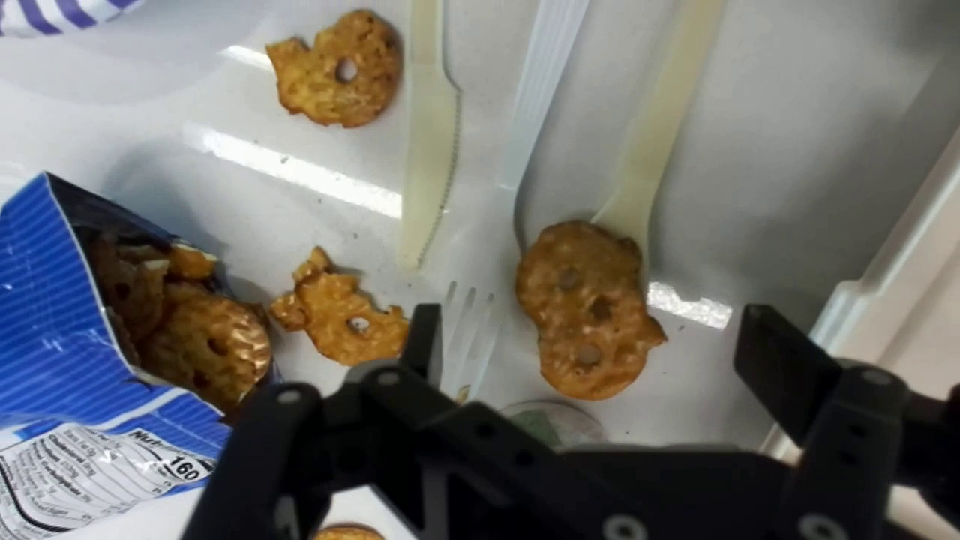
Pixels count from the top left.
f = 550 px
1. Measure the width of the cookie near <341, 100> from the image.
0.04 m
